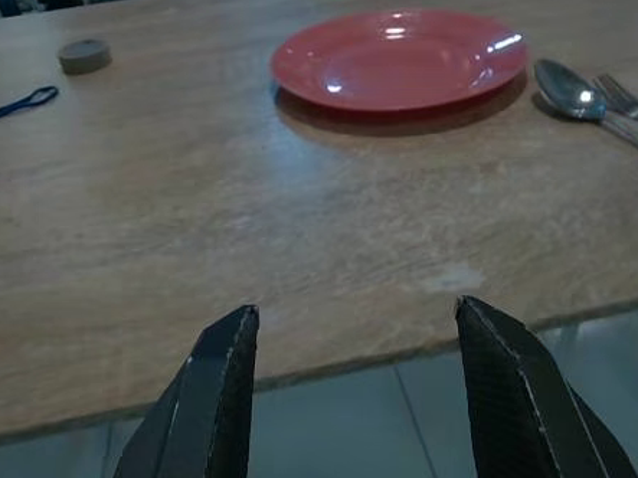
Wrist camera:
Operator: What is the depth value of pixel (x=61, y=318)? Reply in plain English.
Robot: Its depth is about 29.1 cm.
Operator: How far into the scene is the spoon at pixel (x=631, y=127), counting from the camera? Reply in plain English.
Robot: Roughly 39.1 cm from the viewpoint.
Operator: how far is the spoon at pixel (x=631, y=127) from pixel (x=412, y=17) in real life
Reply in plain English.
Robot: Straight line: 22.2 cm.
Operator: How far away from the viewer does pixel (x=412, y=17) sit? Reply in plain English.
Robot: I'd say 53.3 cm.
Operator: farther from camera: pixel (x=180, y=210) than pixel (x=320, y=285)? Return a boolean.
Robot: true
